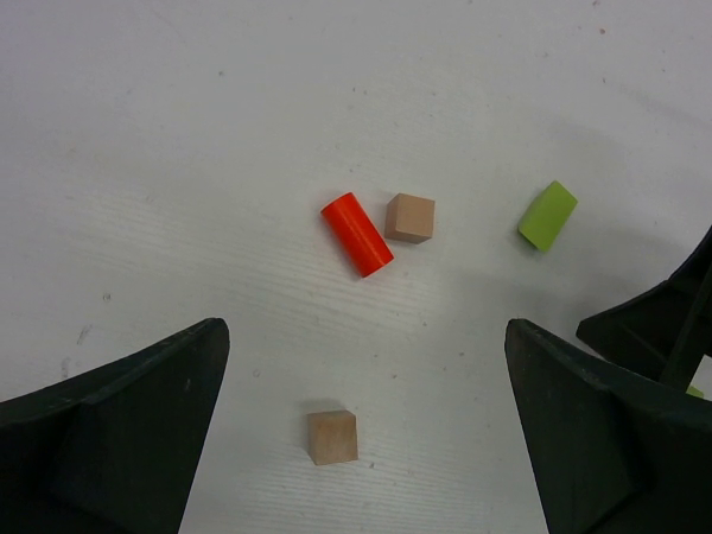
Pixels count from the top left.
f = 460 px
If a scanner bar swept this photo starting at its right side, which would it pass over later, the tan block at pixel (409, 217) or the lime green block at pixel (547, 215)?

the tan block

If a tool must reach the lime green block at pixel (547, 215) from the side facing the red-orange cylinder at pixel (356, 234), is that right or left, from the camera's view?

left

